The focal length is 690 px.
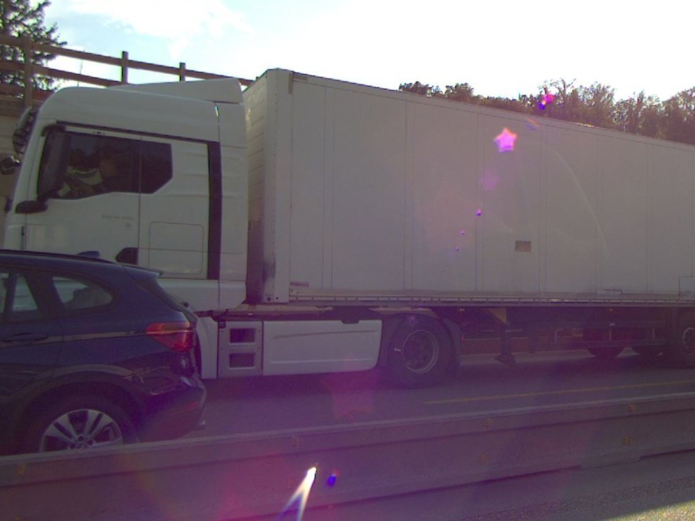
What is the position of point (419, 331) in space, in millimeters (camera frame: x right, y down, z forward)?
(1039, 977, 9788)

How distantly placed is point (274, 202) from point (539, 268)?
14.2ft

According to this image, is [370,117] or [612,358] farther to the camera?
[612,358]

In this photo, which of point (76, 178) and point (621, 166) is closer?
point (76, 178)

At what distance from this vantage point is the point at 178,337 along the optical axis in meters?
5.12

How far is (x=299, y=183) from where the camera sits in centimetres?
891

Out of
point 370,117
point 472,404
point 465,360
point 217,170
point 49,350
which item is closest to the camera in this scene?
point 49,350

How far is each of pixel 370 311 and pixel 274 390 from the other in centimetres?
181

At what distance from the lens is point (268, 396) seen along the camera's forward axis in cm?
870

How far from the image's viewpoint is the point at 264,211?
880 cm

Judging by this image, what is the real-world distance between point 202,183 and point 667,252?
26.7ft

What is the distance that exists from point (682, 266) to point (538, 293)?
11.1 feet

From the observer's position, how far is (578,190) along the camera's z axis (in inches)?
428

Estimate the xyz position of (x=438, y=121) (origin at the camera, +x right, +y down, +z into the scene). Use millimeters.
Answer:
(1316, -1906, 9816)

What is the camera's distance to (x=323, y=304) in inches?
426

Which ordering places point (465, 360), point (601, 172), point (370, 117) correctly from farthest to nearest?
point (465, 360), point (601, 172), point (370, 117)

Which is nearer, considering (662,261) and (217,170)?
(217,170)

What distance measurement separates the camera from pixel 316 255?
898 cm

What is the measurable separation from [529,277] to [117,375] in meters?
7.03

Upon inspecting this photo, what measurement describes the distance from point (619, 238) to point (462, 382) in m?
3.91

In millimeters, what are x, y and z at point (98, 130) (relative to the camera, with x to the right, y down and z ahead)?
(-2724, -1385, 8086)

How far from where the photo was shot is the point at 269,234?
8.76m

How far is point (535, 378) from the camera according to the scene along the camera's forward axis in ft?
33.0
